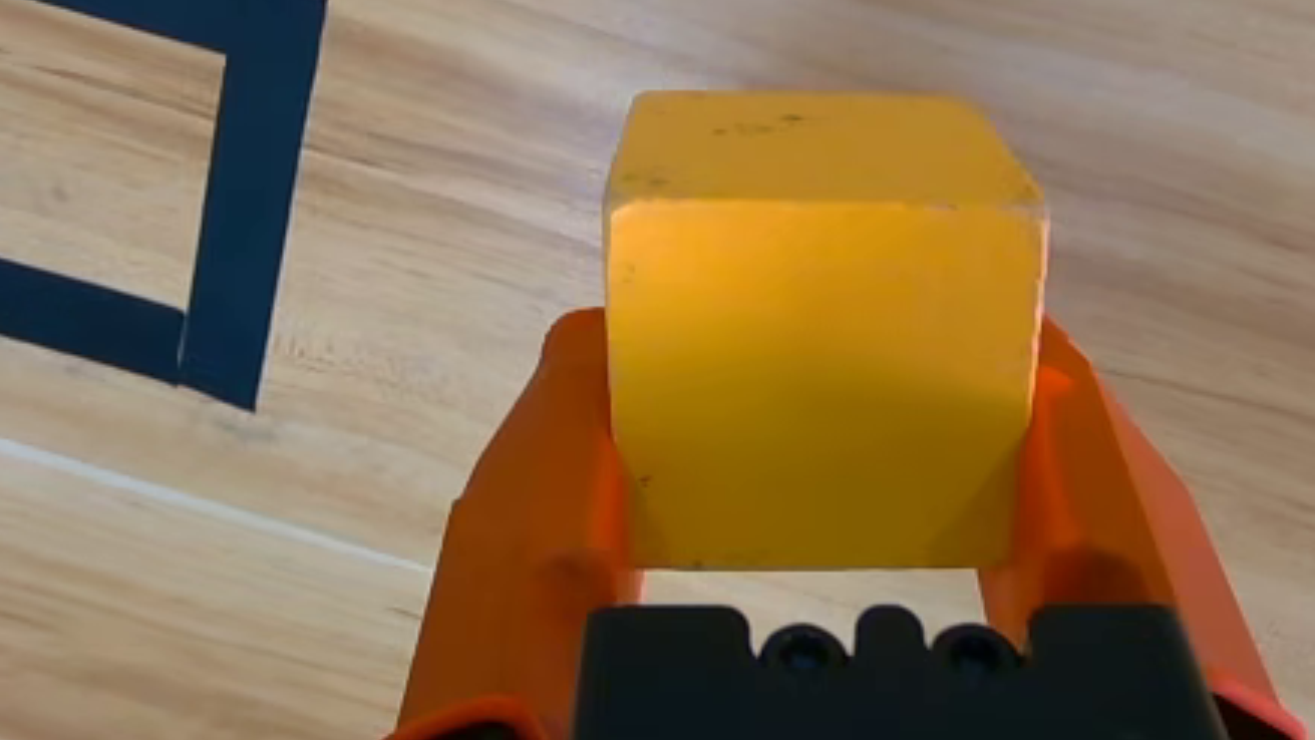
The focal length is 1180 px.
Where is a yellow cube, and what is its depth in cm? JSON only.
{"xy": [826, 257], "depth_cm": 11.3}
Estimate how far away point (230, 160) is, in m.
0.264
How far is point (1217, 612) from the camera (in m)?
0.098
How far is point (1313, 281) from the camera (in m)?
0.254
